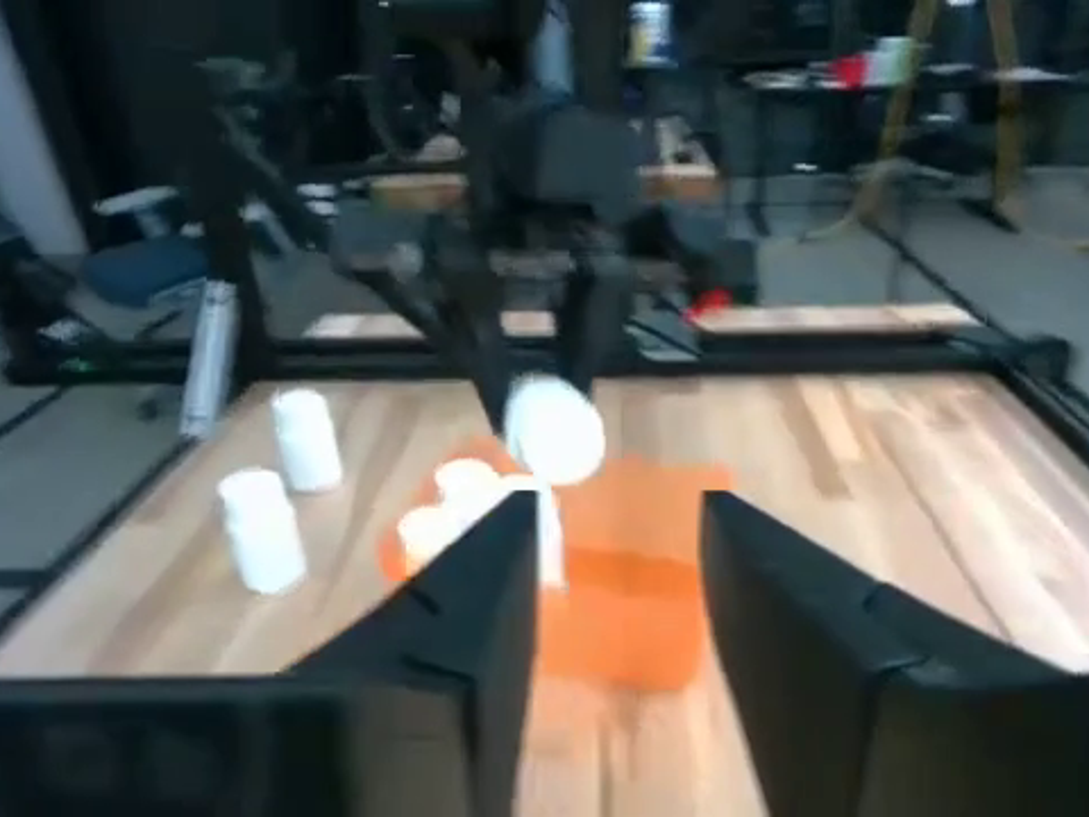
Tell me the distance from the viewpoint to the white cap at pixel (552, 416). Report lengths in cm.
approx. 31.0 centimeters
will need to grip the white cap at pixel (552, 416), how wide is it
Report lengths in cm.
approx. 4.3 centimeters
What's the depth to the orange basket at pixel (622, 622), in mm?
approx. 364 millimeters
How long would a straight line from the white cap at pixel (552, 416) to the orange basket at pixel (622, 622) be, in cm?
approx. 12.2 centimeters
